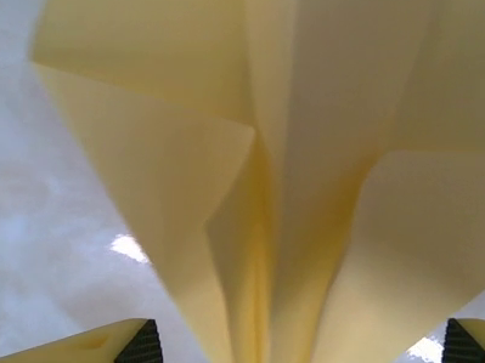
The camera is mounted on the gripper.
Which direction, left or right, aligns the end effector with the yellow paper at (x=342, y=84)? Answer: right
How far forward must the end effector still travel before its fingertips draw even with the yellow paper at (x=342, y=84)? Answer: around 5.0 centimeters
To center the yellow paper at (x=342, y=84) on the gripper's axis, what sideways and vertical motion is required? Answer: right 1.0 centimeters / up 3.7 centimeters
